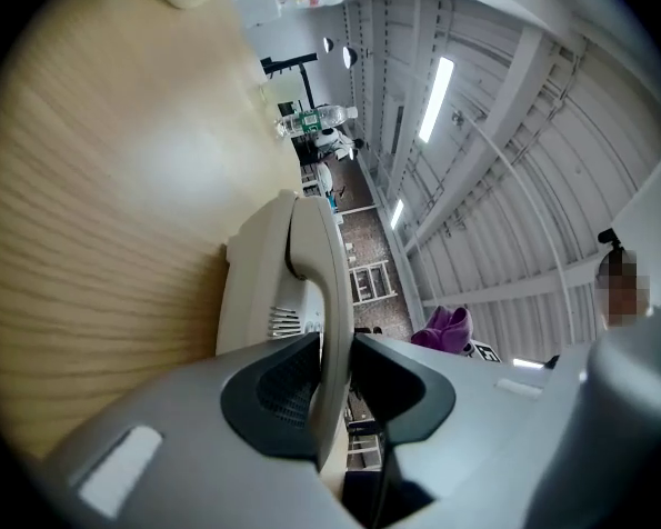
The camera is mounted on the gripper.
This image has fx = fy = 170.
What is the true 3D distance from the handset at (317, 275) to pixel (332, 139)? 2.82 meters.
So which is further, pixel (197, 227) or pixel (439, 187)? Pixel (439, 187).
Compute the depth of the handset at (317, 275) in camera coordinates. 0.10 meters.
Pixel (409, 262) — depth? 4.60 meters.
